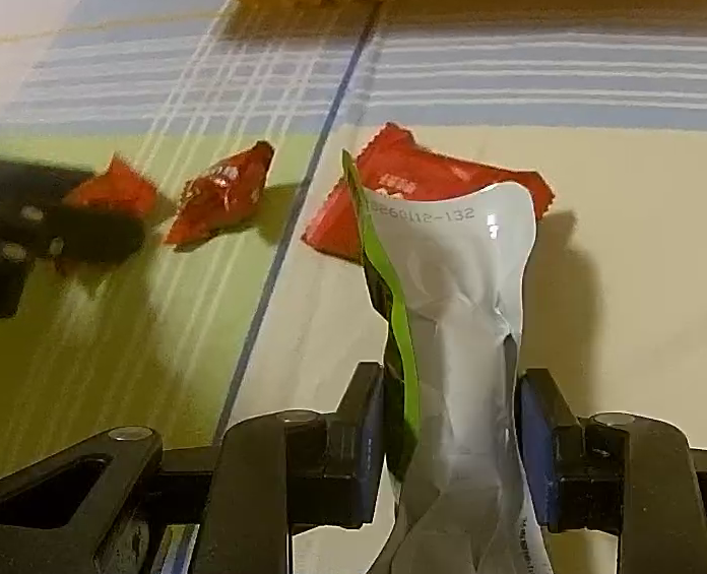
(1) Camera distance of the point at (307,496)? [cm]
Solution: roughly 9.4 centimetres
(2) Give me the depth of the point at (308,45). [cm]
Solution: roughly 29.6 centimetres
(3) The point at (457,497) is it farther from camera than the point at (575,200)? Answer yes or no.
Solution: no
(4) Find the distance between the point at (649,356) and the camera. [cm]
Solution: roughly 17.9 centimetres
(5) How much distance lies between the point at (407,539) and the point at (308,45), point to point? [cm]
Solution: roughly 22.7 centimetres
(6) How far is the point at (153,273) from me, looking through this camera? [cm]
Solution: roughly 24.8 centimetres
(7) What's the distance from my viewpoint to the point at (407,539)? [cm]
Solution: roughly 11.7 centimetres
